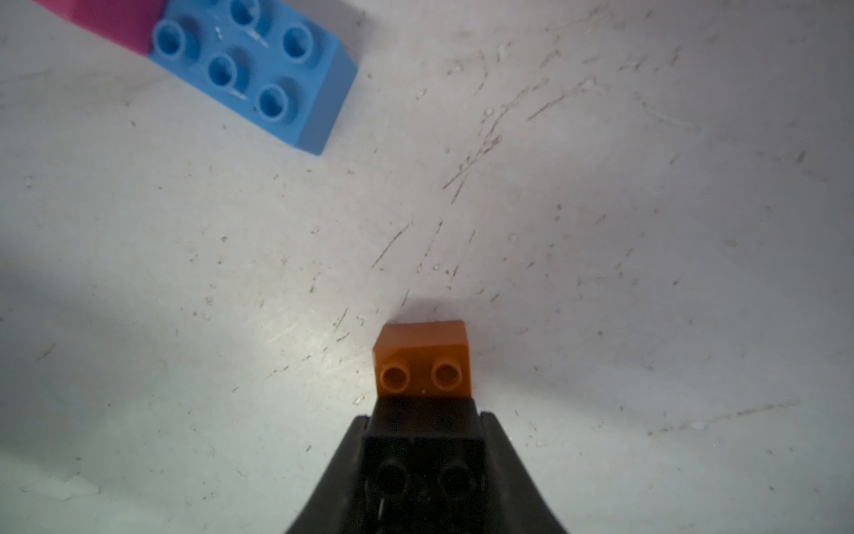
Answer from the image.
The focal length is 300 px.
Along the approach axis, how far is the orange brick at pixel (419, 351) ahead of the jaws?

1.1 cm

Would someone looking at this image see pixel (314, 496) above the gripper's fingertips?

no

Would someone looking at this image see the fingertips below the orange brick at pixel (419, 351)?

yes

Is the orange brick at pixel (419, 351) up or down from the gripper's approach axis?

up

